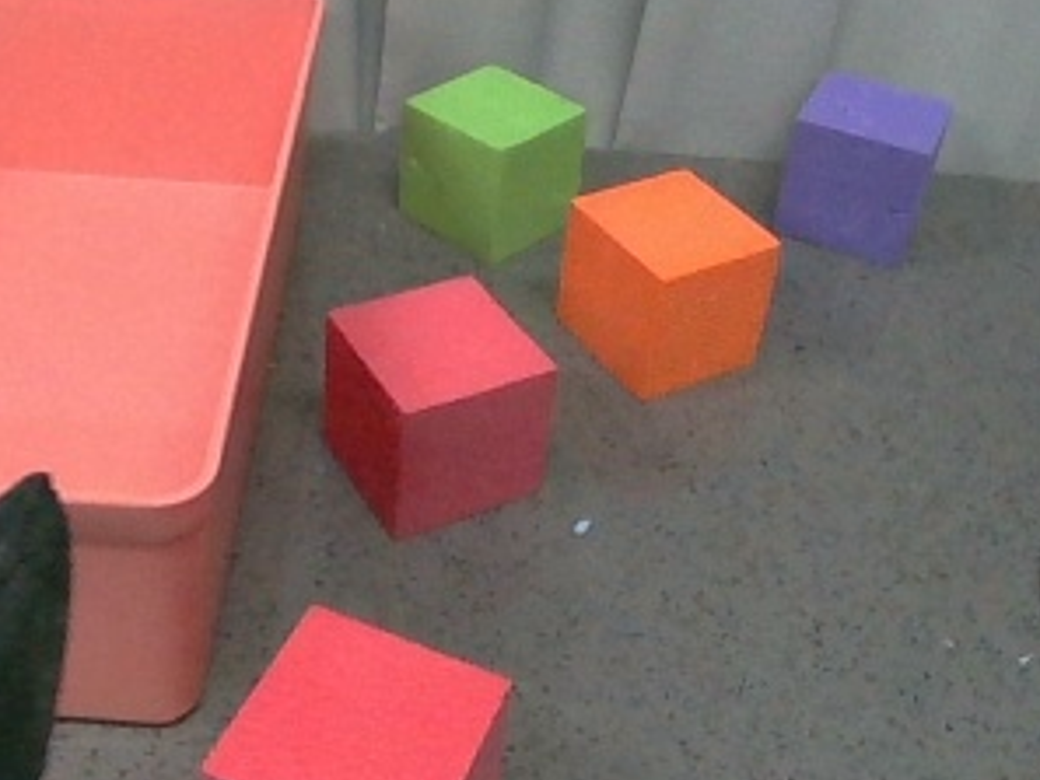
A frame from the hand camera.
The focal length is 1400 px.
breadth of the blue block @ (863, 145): 6.2cm
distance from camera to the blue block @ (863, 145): 62.8cm
